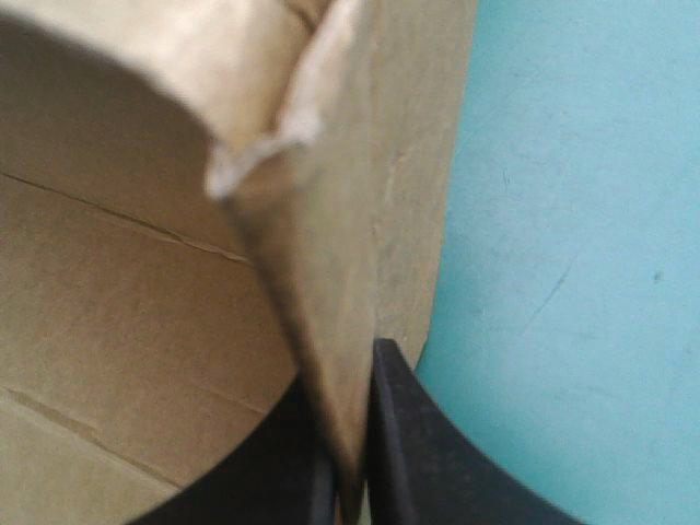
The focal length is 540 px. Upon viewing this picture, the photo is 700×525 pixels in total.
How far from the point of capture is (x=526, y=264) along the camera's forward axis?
0.236 meters

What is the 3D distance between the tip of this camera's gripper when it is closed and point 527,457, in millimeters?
126

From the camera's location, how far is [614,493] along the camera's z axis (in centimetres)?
20.4

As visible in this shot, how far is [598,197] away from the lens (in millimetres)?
238

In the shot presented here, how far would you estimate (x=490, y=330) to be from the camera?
231 mm

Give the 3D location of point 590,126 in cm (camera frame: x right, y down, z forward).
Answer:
(11.0, -5.1, 24.9)

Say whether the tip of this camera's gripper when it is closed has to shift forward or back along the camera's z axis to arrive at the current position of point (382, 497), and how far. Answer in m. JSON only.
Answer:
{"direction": "back", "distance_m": 0.039}

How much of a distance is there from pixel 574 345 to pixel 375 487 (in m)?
0.156

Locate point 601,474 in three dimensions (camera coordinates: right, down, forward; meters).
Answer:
(0.096, 0.090, 0.207)

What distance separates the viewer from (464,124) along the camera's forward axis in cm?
26.2

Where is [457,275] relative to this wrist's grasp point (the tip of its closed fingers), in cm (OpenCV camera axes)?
(4.7, -1.5, 11.8)

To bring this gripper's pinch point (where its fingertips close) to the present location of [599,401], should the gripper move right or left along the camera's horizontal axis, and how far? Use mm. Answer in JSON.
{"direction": "right", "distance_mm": 97}

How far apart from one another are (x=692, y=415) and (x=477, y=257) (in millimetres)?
100

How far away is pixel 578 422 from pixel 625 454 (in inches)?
0.75

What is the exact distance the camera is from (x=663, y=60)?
0.252 metres

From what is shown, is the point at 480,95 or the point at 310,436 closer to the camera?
the point at 310,436

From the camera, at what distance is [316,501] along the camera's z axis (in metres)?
0.063

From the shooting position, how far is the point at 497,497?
6.5 centimetres

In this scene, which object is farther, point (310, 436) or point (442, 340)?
point (442, 340)

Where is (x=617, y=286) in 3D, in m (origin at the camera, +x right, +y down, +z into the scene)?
(0.111, 0.020, 0.226)

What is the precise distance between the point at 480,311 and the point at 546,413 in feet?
0.155

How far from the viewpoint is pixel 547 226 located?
239 millimetres

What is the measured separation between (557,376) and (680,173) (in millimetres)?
103

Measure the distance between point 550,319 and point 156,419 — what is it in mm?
166

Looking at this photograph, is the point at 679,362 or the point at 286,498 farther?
the point at 679,362
